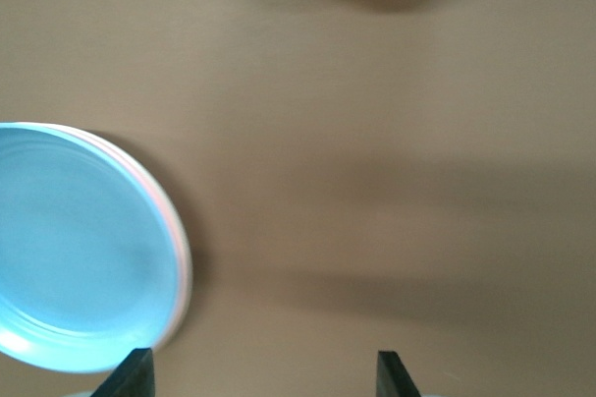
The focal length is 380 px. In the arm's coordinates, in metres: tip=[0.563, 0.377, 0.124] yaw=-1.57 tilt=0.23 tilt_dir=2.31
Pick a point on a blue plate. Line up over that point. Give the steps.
Blue plate: at (85, 259)
Spot straight below the gripper: (307, 256)
Offset right in the picture ≈ -0.179 m
Offset up in the picture ≈ -0.008 m
Picture right, in the arm's axes = (cos(yaw), sin(yaw)) = (cos(-1.57), sin(-1.57)) = (0.001, -1.000)
Picture up, in the arm's axes = (-sin(yaw), cos(yaw)) = (1.000, 0.001)
Move = offset right · picture right + offset up · picture up = -0.179 · (0.001, -1.000) + (-0.008) · (1.000, 0.001) = (-0.008, 0.179) m
Target = tip + move = (0.563, 0.377) + (-0.008, 0.179) = (0.555, 0.556) m
Distance to move = √((-0.008)² + 0.179²) = 0.179 m
Lined up before the move (within 0.02 m)? 0.179 ≥ 0.02, so no
